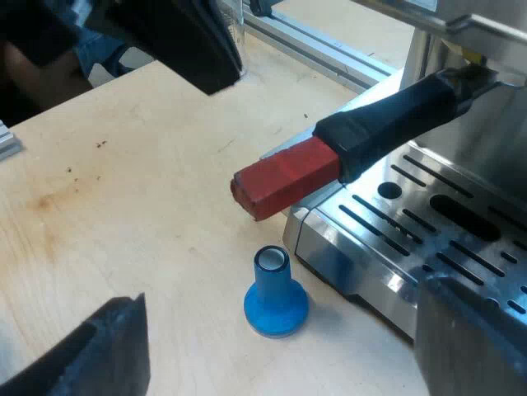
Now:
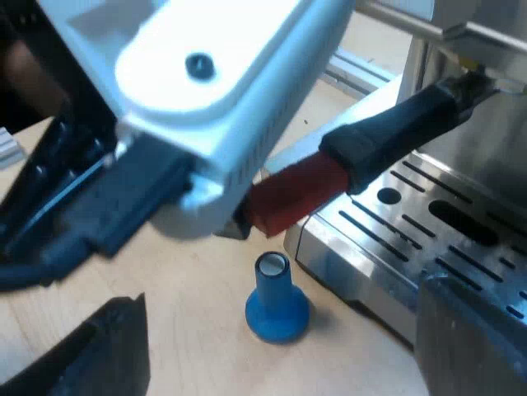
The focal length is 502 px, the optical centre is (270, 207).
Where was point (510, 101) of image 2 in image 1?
[513, 95]
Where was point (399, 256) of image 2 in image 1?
[399, 250]
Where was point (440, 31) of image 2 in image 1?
[443, 23]
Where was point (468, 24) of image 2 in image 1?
[473, 16]
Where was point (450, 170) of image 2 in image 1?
[450, 164]
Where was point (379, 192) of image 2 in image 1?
[379, 186]
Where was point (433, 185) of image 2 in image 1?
[434, 179]
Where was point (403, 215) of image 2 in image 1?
[404, 210]
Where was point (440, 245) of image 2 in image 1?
[441, 240]
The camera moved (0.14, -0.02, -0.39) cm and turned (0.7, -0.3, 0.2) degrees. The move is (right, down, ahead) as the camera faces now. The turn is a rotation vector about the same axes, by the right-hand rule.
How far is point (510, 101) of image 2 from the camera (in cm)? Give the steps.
In image 1: (513, 95)
Lens distortion: small
Without the rotation = (513, 95) rotated by (-0.7, 0.3, -0.2) degrees = (515, 100)
Parallax in x = 515 - 510 = 5 px, too small to triangulate
Estimated depth ≈ 34.8 cm
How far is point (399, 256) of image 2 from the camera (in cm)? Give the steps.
In image 1: (399, 250)
Lens distortion: small
Without the rotation = (399, 250) rotated by (-0.7, 0.3, -0.2) degrees = (402, 256)
Parallax in x = 402 - 399 = 3 px, too small to triangulate
Estimated depth ≈ 37.3 cm
